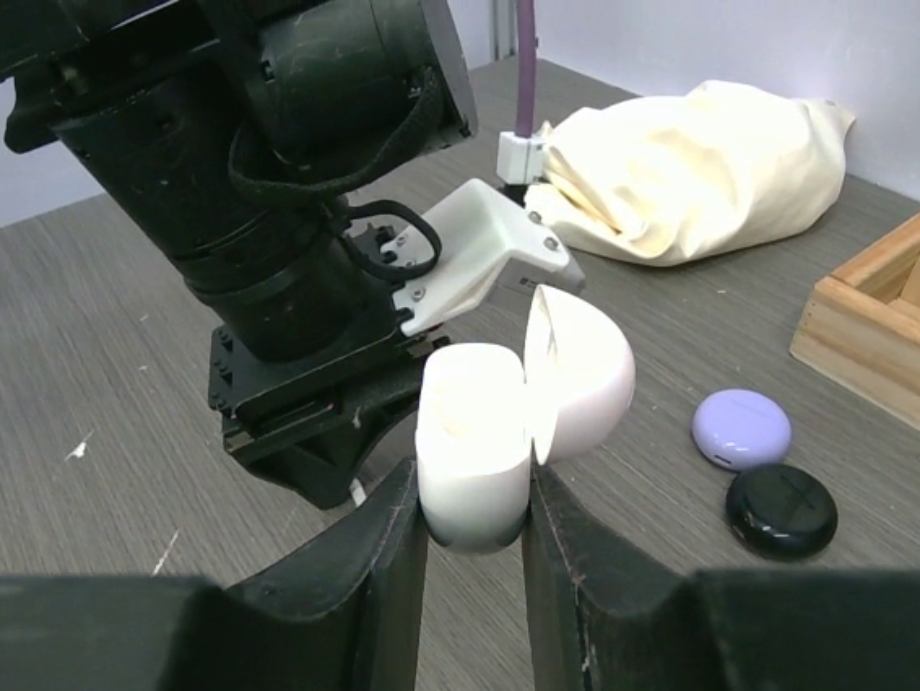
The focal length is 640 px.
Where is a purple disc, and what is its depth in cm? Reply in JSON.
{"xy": [740, 430], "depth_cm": 32.5}
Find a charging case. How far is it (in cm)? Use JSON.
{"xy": [494, 410], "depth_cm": 11.6}
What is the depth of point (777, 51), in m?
0.572
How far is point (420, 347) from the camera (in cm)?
24.7
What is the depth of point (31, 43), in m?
0.147
